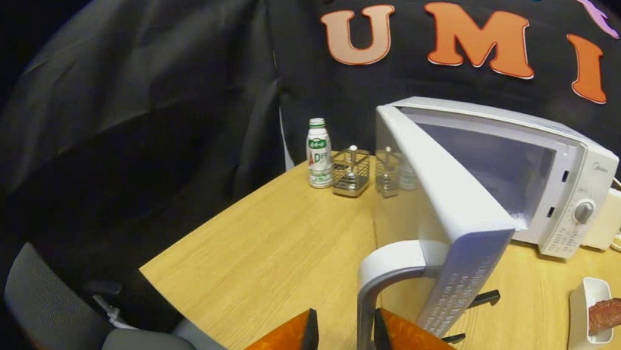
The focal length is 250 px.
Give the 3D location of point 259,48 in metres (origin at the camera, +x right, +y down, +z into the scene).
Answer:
(-0.224, -0.611, 0.894)

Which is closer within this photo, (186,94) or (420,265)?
(420,265)

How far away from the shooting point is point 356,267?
359 mm

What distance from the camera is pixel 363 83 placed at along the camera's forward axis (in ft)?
2.839

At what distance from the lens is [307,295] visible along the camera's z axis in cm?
31.9

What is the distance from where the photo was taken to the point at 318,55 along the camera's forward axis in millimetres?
910

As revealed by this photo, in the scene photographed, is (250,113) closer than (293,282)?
No

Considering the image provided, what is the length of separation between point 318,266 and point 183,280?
0.818 feet

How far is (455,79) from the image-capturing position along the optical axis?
0.654 metres

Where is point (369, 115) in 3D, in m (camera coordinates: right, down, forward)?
(0.218, -0.269, 0.910)

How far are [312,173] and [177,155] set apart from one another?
494 mm

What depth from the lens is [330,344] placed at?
0.766ft

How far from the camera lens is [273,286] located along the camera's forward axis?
34.4 cm

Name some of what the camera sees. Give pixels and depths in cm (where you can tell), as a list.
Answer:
- white boxy microwave (553,178)
- curved pale grey door handle (378,281)
- small wire basket (352,171)
- light wooden table (272,254): 41.9 cm
- white microwave door (454,228): 8.5 cm
- green label (318,153): 63.0 cm

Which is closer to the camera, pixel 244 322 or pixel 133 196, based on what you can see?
pixel 244 322

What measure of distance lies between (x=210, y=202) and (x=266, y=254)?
0.605 m

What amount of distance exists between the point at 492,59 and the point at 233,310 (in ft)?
3.178

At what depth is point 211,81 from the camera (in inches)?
31.55
